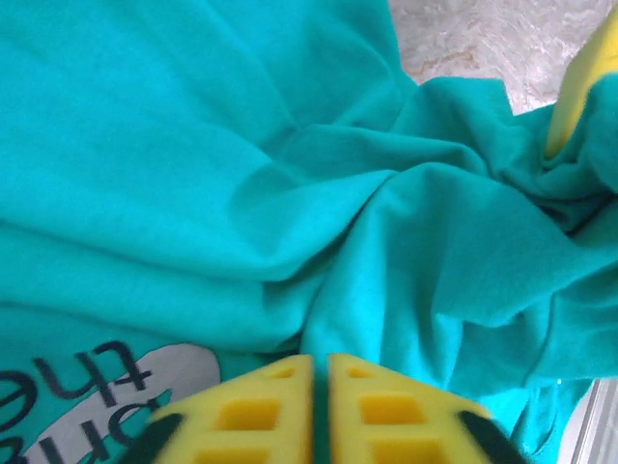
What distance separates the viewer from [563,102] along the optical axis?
0.317 feet

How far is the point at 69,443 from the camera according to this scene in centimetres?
8.7

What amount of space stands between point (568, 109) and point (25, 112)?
0.128 meters

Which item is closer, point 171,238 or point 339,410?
point 339,410

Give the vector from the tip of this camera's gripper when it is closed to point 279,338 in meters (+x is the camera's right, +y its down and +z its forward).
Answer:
(-0.011, -0.006, 0.010)

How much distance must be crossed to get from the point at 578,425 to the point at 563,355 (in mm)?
198

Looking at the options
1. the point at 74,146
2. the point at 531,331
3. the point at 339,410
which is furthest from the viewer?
the point at 531,331

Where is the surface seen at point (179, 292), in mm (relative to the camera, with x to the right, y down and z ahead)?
(-32, 14, 91)

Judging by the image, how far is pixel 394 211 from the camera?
0.112 m

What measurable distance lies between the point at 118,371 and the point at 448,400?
7.4 cm

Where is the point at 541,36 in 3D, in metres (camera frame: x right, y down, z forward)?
(0.166, -0.144, 0.274)

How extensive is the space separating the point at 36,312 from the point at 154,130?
50 mm

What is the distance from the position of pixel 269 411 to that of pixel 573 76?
0.109m

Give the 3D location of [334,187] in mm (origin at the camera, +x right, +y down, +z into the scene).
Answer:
(6, -13, 108)

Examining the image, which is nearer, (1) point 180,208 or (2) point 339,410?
(2) point 339,410

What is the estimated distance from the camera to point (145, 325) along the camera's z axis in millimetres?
88

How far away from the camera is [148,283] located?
8.8cm

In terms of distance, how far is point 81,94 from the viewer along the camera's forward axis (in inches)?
3.51

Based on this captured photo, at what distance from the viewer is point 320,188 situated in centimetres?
10.7

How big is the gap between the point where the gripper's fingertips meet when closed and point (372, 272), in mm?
33

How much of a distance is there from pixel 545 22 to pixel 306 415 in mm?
334

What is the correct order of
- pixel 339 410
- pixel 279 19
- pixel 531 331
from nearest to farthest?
pixel 339 410, pixel 531 331, pixel 279 19

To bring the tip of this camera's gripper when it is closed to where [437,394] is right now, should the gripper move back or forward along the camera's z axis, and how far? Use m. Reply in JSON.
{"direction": "back", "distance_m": 0.025}

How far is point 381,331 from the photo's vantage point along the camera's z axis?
0.112 meters

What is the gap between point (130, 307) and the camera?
0.085 m

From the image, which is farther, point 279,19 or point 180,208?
point 279,19

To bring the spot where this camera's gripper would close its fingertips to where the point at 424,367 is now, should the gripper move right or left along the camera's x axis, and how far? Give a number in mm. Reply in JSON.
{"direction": "right", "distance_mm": 33}
